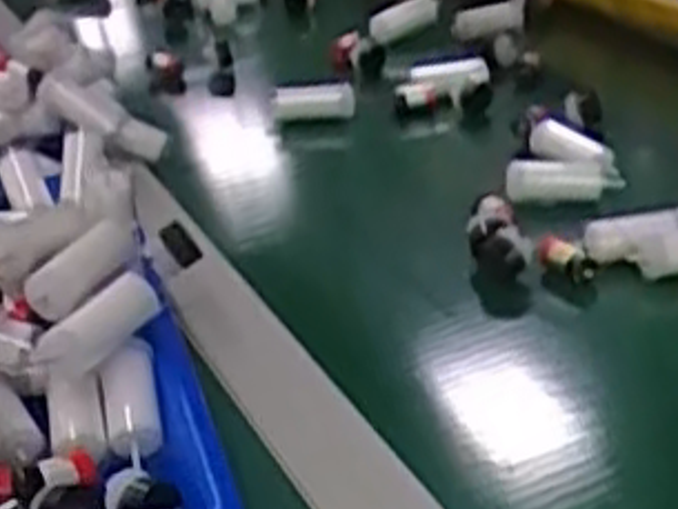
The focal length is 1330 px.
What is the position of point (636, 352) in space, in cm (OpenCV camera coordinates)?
(14.2, 4.7, 63.5)

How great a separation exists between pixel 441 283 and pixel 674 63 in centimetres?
25.5

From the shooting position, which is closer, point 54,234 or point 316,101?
point 54,234

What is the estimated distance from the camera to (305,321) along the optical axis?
1157 millimetres

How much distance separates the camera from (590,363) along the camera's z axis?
2.112 feet

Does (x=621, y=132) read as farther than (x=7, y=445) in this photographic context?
Yes

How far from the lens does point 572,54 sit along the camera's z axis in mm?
1033

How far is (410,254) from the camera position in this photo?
41.82 inches

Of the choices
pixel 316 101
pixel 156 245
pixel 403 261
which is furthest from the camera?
pixel 403 261

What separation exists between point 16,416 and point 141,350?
54 millimetres

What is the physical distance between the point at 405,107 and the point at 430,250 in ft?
0.73

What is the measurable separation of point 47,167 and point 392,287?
46.6 cm

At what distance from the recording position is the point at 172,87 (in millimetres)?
958

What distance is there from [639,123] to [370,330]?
0.938ft

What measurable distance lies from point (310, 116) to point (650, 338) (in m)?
0.30

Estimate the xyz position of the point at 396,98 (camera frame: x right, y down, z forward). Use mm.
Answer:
(37, -99, 851)

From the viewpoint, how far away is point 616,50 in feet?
3.32

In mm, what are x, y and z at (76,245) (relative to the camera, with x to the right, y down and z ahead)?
(-105, -4, 529)

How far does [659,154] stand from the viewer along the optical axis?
112.6 cm

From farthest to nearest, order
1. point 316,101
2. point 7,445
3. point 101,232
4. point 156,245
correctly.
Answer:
point 316,101
point 156,245
point 101,232
point 7,445

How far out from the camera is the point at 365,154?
90.5 centimetres

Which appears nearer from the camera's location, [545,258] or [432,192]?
[545,258]

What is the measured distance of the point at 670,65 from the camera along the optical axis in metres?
1.02
